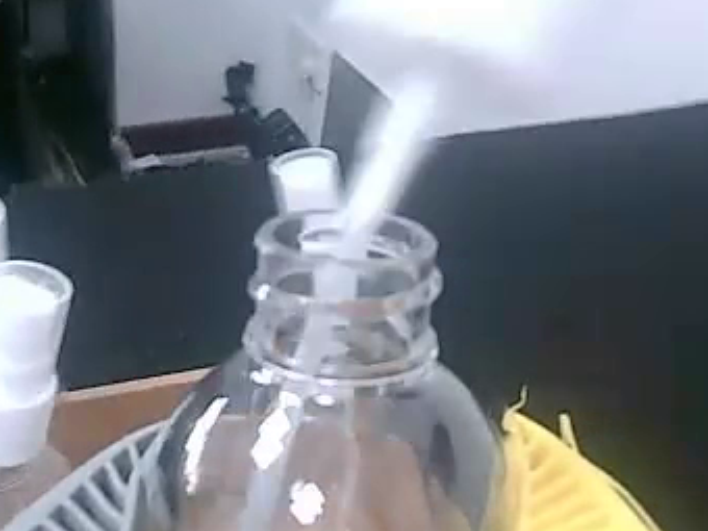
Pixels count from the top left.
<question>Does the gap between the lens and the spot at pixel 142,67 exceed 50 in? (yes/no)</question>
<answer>yes</answer>
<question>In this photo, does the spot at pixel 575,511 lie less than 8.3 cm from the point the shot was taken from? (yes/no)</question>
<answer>no</answer>
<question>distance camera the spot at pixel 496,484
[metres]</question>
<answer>0.110 m</answer>
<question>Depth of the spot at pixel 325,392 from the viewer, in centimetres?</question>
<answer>10.3 cm</answer>
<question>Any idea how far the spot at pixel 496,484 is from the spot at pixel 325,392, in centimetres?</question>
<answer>2.3 cm</answer>
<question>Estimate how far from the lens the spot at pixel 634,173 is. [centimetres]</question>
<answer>63.5 cm</answer>
